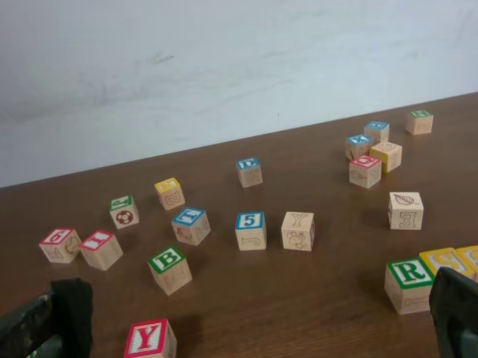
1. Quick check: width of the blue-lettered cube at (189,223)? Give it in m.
approximately 0.043 m
